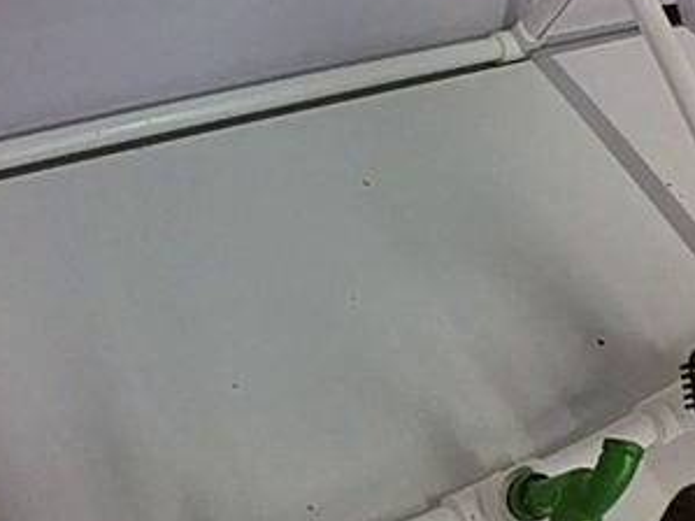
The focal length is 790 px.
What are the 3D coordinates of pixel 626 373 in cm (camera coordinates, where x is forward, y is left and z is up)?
(54.4, -19.9, -8.5)

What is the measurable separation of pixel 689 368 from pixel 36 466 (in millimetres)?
378

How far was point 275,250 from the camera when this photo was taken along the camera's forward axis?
0.589 metres

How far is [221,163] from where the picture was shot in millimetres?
640

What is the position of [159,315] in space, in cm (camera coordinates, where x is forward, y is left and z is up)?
(54.2, 13.0, -4.0)

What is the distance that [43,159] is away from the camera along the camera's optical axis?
0.623 metres

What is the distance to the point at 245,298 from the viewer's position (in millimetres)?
559

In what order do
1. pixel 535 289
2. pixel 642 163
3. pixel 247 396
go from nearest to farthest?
pixel 247 396
pixel 535 289
pixel 642 163

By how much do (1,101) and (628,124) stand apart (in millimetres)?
570

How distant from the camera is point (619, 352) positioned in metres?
0.554

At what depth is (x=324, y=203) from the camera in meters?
0.622

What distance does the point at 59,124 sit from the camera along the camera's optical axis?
0.649 m

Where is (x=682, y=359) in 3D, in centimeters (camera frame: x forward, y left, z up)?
(55.4, -24.7, -7.9)

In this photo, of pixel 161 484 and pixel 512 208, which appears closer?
pixel 161 484

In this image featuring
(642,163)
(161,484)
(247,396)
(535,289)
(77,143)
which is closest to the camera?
(161,484)

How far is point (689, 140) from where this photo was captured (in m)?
0.711

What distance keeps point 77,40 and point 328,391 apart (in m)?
0.341

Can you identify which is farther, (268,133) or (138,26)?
(268,133)

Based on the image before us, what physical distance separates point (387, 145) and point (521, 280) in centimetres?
16.9

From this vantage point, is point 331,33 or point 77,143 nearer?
point 77,143

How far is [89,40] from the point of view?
0.601 metres

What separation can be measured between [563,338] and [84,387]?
1.093 feet

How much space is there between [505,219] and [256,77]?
26.1 centimetres
